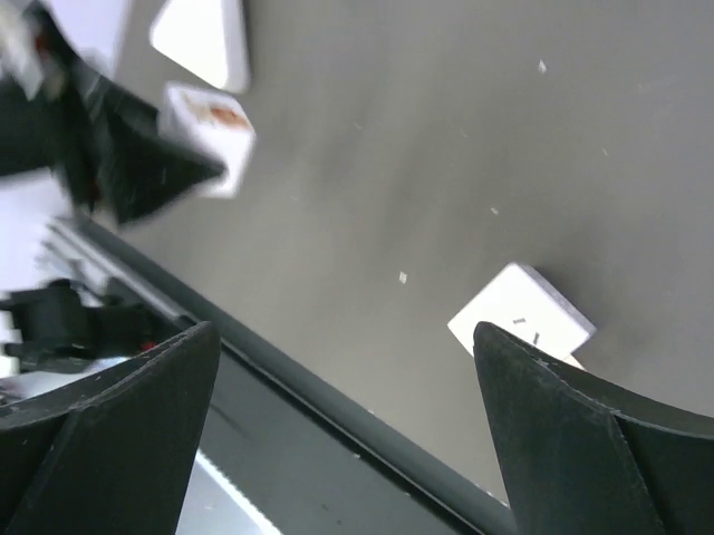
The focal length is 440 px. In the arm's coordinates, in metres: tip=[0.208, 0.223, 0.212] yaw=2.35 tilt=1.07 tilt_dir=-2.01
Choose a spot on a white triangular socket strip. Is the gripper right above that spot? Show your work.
White triangular socket strip: pixel (196, 33)
Spot straight below the gripper: (495, 322)
Gap right in the picture: about -0.292 m
Gap up in the picture: about 0.302 m
Picture right, in the arm's axes = (cos(yaw), sin(yaw)) = (cos(2.35), sin(2.35)) = (-0.703, 0.711)
Picture up, in the arm's axes = (-sin(yaw), cos(yaw)) = (-0.711, -0.703)
Move = gap right * picture right + gap up * picture up = -0.292 * (-0.703, 0.711) + 0.302 * (-0.711, -0.703) = (-0.009, -0.420) m
Goal = tip + move = (0.208, 0.223) + (-0.009, -0.420) = (0.199, -0.197) m
Distance to move = sqrt((-0.009)^2 + (-0.420)^2) = 0.420 m
Lined up (within 0.02 m)? 0.420 >= 0.02, so no
